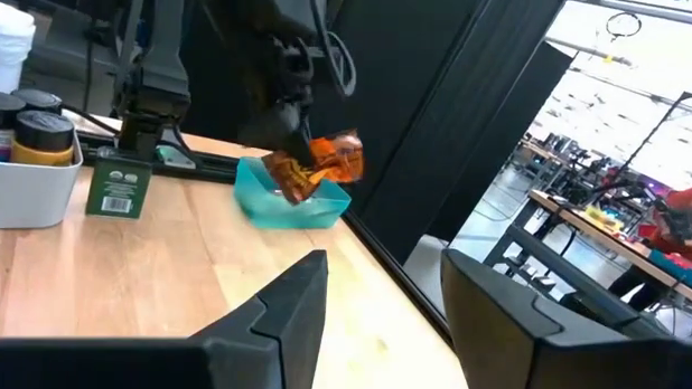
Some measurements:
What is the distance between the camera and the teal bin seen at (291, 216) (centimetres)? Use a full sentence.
The range from the camera to the teal bin seen at (291, 216) is 60.0 centimetres.
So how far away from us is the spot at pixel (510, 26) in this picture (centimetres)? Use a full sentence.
The spot at pixel (510, 26) has a depth from the camera of 153.0 centimetres.
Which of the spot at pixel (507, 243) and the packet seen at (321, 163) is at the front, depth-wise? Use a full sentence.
Looking at the spot at pixel (507, 243) and the packet seen at (321, 163), what sits nearer the lens is the packet seen at (321, 163).
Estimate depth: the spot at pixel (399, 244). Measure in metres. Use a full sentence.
Measured from the camera, the spot at pixel (399, 244) is 2.051 metres away.
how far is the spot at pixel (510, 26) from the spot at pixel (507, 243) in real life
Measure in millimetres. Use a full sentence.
distance from the spot at pixel (507, 243) to the spot at pixel (510, 26) is roughly 1689 millimetres
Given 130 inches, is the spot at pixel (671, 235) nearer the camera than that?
Yes.
